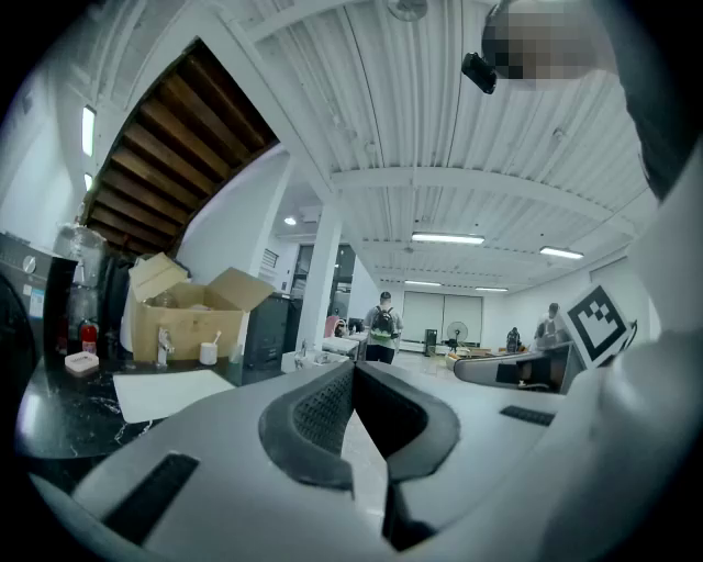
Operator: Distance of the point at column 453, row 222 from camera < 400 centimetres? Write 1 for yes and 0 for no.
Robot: 1
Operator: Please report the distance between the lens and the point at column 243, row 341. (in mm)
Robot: 1111 millimetres
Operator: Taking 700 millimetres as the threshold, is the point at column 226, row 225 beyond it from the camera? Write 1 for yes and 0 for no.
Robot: 1
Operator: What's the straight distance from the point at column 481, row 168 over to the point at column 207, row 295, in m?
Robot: 2.97 metres
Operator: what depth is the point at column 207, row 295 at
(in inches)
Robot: 40 inches
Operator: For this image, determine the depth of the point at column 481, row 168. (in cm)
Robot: 141 centimetres
